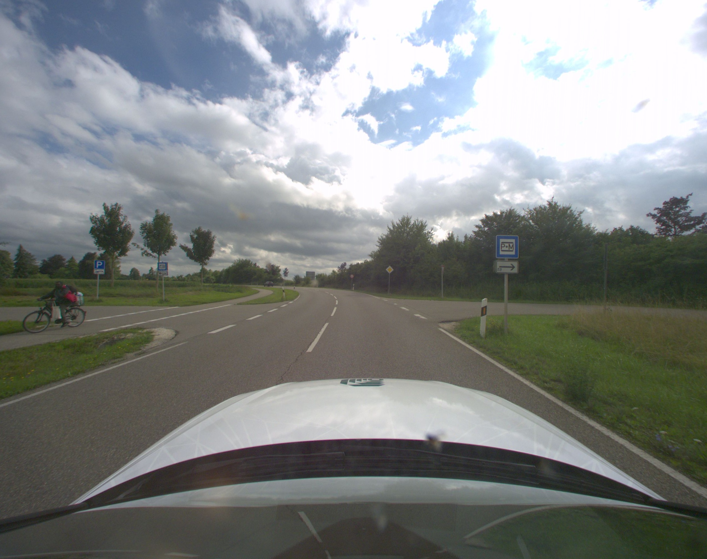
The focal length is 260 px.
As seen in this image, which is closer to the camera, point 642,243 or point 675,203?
point 642,243

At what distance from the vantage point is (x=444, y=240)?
99.1 feet

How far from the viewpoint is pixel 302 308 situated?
15.6 m

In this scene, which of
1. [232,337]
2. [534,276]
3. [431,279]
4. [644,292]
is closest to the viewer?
[232,337]

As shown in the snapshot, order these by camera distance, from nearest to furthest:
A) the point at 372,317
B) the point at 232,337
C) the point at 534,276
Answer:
the point at 232,337
the point at 372,317
the point at 534,276

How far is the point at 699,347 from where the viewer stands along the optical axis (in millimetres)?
5114

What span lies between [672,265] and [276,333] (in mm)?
24343

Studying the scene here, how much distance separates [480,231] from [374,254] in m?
20.2

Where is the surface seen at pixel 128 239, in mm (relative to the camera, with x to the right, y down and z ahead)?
(-20004, -3273, 23009)

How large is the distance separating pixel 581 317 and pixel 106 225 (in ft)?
104

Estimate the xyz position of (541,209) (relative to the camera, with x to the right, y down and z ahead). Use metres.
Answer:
(16.26, -6.02, 23.53)

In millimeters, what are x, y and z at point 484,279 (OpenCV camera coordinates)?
(12059, 134, 25349)

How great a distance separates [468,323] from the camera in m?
8.37

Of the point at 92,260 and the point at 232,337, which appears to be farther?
the point at 92,260

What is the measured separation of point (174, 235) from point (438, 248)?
26.5 metres

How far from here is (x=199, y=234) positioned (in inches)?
1139

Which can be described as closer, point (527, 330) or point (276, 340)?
point (276, 340)

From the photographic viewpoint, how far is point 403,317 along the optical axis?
10.5 meters

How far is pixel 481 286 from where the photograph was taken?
2325 cm

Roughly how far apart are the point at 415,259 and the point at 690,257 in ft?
74.2

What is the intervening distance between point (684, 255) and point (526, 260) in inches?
337

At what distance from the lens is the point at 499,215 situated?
26443 millimetres

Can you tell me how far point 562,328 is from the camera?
8.01m
